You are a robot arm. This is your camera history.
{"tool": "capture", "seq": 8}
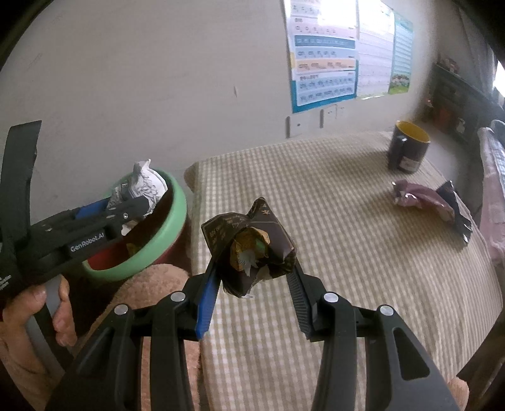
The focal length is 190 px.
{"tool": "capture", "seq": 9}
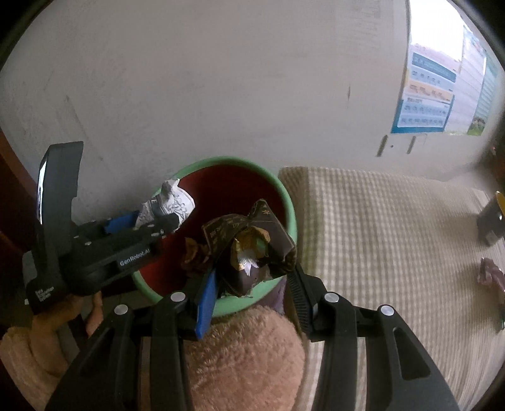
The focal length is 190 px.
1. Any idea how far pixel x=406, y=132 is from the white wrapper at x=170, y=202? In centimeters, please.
71.5 cm
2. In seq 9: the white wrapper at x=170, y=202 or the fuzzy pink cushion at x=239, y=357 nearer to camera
The fuzzy pink cushion
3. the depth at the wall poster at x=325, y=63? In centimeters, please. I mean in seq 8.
50.7 cm
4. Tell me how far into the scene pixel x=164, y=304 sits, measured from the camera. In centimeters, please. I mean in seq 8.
6.9 cm
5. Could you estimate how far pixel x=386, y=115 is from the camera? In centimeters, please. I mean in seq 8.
92.7 cm
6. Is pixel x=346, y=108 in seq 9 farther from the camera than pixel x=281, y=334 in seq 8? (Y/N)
Y
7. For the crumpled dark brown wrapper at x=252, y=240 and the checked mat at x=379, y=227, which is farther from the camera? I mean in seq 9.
The checked mat
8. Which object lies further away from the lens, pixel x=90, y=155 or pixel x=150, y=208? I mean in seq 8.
Pixel x=90, y=155
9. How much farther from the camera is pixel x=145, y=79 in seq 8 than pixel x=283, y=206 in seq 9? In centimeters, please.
6.5 cm
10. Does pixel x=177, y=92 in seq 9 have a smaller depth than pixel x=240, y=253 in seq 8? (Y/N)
N
